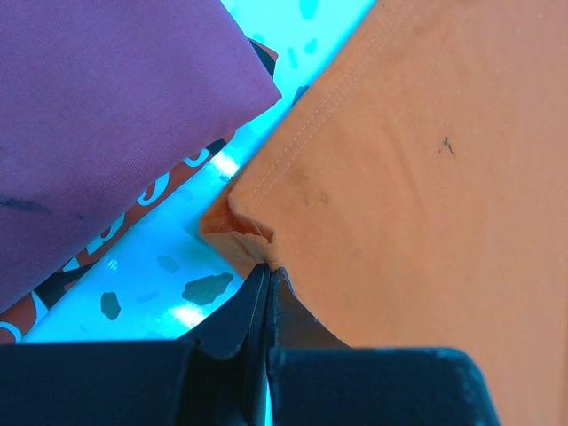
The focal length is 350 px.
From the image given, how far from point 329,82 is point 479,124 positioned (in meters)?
0.124

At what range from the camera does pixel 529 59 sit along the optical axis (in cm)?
25.2

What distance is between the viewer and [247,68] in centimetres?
12.2

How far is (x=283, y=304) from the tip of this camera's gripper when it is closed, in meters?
0.050

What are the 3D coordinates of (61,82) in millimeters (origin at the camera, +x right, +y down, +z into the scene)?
(-64, -37, 95)

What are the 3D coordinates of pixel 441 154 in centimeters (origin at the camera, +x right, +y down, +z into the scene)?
(10.2, -4.1, 23.1)

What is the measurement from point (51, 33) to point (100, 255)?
0.269 ft

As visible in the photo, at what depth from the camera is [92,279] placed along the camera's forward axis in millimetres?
157

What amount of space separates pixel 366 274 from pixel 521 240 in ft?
0.489

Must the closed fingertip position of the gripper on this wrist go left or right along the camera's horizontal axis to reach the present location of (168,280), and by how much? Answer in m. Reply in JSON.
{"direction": "left", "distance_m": 0.052}

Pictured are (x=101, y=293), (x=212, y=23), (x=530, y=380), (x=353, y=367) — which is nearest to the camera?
(x=353, y=367)

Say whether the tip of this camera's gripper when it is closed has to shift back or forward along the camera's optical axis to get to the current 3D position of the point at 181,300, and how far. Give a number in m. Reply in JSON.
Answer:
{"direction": "forward", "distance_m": 0.026}

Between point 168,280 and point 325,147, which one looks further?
point 325,147

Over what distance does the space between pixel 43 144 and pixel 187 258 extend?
0.297ft

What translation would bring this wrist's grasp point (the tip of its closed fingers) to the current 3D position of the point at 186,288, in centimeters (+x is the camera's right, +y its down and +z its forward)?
(-4.4, 1.2, 2.6)

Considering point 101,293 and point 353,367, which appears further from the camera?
point 101,293

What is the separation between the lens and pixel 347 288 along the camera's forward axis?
21.4 centimetres

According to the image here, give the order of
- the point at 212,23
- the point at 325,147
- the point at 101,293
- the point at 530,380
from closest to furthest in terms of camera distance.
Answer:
the point at 212,23 → the point at 101,293 → the point at 325,147 → the point at 530,380

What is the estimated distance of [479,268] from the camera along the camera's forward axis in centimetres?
26.0

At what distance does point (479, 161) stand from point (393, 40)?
108mm

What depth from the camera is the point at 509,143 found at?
0.839 ft

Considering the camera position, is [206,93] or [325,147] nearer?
[206,93]

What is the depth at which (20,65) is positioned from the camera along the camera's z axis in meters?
0.092

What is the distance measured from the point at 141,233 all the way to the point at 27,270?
0.061 meters

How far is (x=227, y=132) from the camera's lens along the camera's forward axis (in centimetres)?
12.8

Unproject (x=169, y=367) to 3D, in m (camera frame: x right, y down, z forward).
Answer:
(-0.011, 0.014, 0.032)

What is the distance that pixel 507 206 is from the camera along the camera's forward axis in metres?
0.263
